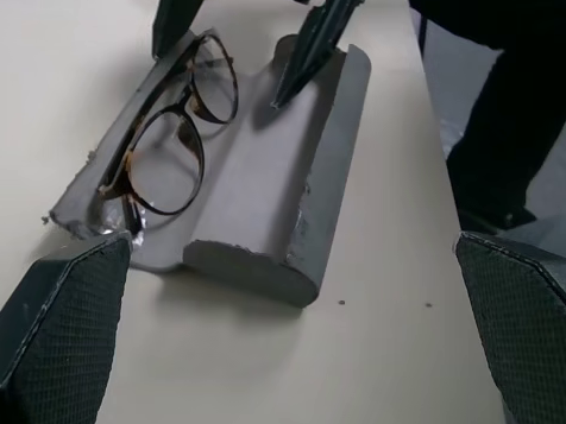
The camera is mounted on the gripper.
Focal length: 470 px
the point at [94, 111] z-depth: 28.0 centimetres.
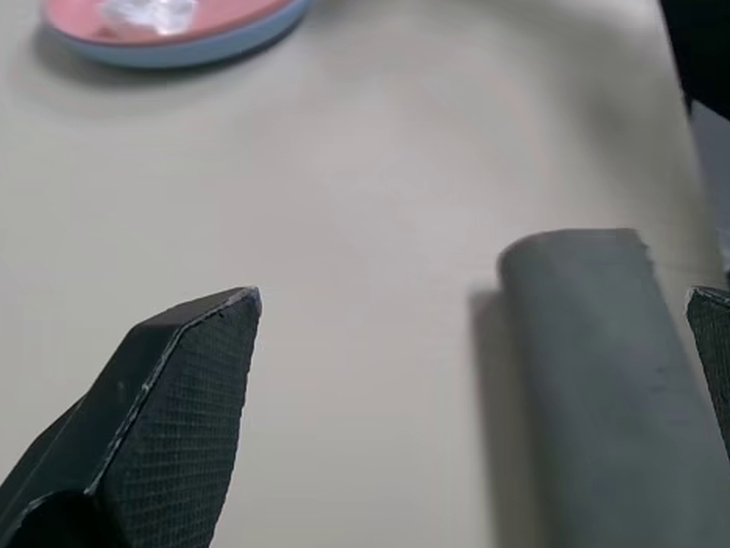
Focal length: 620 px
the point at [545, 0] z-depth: 43.7 centimetres.
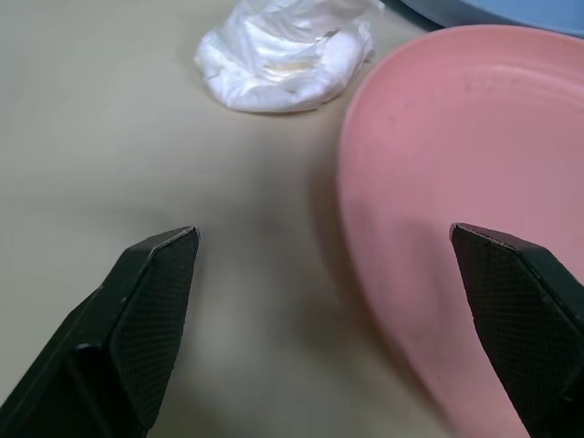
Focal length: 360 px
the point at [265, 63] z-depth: 14.9 centimetres.
